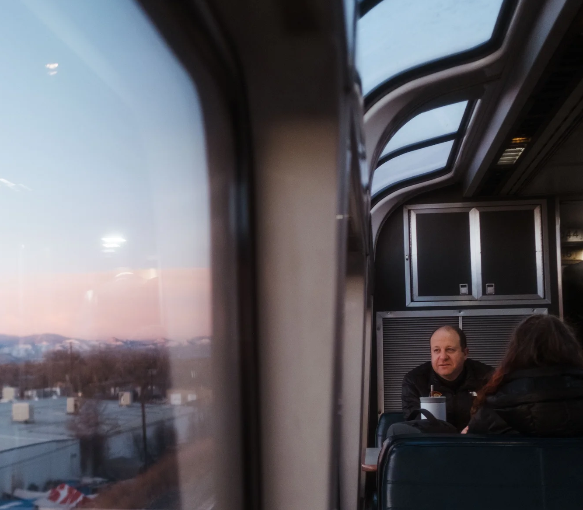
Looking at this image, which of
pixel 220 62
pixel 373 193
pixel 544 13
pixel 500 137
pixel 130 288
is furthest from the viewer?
pixel 373 193

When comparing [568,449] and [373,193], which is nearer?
[568,449]

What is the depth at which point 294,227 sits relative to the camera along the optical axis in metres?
1.65

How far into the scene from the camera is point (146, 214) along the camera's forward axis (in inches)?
48.3

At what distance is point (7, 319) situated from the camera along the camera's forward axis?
75 centimetres

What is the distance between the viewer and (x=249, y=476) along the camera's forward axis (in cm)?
167

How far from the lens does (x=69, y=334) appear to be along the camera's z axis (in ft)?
2.97

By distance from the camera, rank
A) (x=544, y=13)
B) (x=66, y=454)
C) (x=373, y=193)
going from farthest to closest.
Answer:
(x=373, y=193), (x=544, y=13), (x=66, y=454)

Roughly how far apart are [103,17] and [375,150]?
7.43ft

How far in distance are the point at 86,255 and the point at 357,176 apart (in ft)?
4.46

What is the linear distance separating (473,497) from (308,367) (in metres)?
0.94

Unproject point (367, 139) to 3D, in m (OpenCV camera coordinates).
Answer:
(0.34, -0.52, 3.17)

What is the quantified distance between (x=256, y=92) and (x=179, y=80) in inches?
8.5

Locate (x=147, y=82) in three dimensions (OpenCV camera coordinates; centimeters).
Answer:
(-25, -30, 124)

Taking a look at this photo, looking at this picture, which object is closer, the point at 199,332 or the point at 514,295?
the point at 199,332

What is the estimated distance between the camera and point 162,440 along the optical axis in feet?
4.21

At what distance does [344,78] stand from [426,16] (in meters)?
1.73

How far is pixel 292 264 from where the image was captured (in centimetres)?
166

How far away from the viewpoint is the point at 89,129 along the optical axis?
1007 millimetres

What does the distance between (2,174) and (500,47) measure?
3.21 m

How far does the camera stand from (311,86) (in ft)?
4.79

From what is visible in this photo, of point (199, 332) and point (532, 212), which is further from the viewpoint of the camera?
point (532, 212)

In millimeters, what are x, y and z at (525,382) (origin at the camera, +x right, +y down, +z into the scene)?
(807, 437, 2375)
